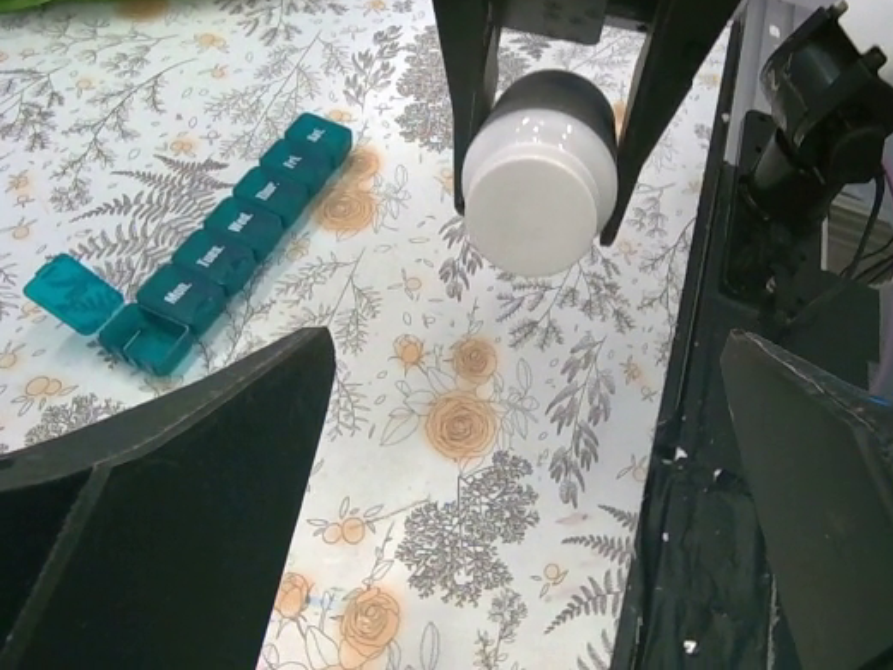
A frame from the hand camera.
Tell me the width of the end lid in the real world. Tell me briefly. Around 28 millimeters across.
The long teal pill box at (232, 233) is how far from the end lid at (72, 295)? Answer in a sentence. My estimate is 87 millimeters.
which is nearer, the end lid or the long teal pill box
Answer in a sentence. The end lid is nearer the lens.
